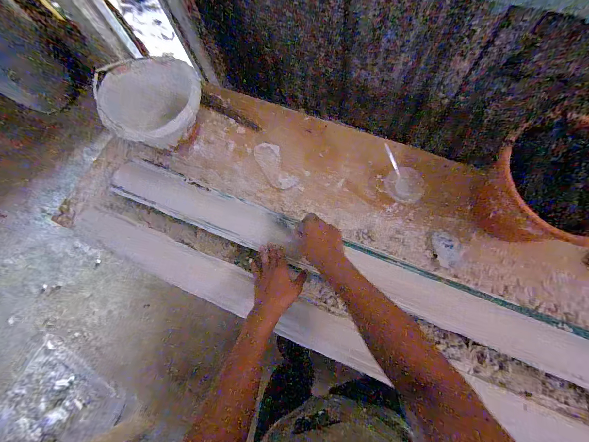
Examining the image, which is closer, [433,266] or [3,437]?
[433,266]

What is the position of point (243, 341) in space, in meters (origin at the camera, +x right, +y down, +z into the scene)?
(-0.102, 0.242, 0.525)

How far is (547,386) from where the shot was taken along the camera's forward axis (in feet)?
1.96

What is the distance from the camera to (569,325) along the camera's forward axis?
0.63m

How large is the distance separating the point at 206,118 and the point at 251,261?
1.765 ft

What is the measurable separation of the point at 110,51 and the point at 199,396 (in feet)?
6.91

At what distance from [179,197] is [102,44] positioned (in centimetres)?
170.0

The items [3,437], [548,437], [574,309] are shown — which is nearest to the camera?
[548,437]

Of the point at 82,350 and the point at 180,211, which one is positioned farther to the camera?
the point at 82,350

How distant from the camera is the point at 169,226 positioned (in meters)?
0.72

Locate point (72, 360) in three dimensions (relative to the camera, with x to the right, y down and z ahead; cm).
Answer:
(-132.5, 83.2, 155.6)

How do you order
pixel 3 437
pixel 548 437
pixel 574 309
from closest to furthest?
pixel 548 437 → pixel 574 309 → pixel 3 437

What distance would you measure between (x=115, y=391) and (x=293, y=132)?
1.67 metres

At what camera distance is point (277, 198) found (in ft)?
2.48

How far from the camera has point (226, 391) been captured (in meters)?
0.48

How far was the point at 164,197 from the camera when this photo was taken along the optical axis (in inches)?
28.97

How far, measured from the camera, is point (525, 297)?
2.177ft

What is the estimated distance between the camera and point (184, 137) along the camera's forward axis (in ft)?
2.48

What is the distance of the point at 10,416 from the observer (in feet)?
4.78

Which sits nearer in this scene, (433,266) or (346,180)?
(433,266)

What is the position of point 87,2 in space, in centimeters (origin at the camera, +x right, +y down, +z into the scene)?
(-117.3, -123.9, 147.3)

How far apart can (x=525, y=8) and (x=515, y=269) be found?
623 mm

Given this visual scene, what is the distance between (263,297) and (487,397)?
1.776 feet
